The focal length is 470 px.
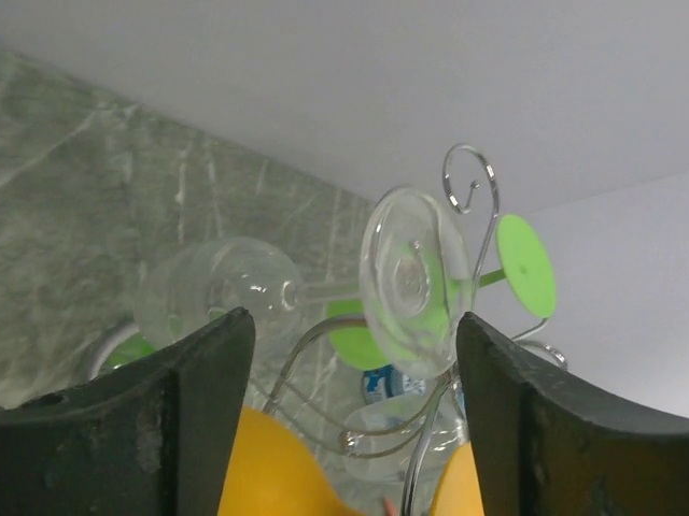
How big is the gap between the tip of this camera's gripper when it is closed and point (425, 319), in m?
0.034

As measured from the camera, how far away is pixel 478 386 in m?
0.115

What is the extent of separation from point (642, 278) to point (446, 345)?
2.526 feet

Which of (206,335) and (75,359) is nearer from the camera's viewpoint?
(206,335)

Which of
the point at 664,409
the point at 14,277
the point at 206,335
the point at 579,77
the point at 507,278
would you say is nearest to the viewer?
the point at 206,335

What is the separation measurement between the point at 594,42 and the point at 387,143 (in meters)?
0.266

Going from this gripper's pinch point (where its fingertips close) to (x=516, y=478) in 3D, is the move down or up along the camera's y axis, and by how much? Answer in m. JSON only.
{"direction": "down", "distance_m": 0.023}

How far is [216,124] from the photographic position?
0.549m

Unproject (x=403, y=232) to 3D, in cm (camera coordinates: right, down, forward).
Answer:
(2.2, -0.9, 17.0)

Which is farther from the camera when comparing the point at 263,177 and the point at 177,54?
the point at 263,177

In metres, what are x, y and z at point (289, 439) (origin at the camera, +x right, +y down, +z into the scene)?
(-0.025, 0.084, 0.216)

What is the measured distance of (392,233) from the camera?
0.166 meters

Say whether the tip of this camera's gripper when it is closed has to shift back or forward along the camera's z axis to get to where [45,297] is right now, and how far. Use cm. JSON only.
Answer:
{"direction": "forward", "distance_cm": 24.0}

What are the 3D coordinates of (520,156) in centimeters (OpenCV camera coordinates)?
(26.2, -15.1, 67.4)

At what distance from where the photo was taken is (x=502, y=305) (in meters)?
0.928

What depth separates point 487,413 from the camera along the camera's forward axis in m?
0.106

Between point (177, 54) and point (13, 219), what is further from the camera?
point (177, 54)

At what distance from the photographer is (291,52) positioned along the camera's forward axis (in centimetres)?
44.2

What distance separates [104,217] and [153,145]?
9.9 cm

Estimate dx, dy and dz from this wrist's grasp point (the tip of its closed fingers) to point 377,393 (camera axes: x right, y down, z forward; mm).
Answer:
(45, 177, 516)

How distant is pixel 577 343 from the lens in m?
0.827

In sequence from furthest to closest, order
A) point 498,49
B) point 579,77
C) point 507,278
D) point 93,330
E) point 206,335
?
point 579,77 → point 498,49 → point 93,330 → point 507,278 → point 206,335

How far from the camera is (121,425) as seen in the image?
73 millimetres

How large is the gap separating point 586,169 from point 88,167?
27.29 inches

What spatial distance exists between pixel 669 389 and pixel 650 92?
1.605 ft

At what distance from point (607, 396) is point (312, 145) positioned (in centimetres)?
57.1

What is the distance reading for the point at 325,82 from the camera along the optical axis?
1.607 feet
